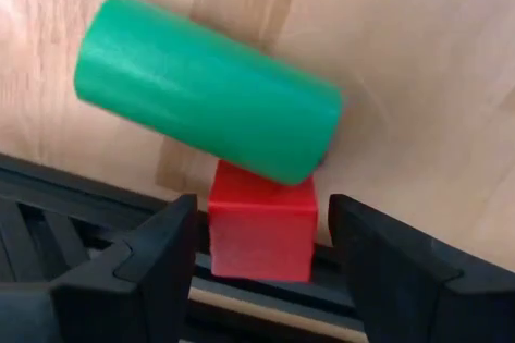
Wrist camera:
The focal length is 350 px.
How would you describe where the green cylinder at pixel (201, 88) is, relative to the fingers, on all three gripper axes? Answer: 1.6 centimetres left, 4.2 centimetres up, 1.9 centimetres back
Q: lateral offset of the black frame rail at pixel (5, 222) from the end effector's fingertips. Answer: 7.7 centimetres left
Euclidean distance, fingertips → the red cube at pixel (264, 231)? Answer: about 1.4 centimetres
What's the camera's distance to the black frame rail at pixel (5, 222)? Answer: about 10.6 centimetres
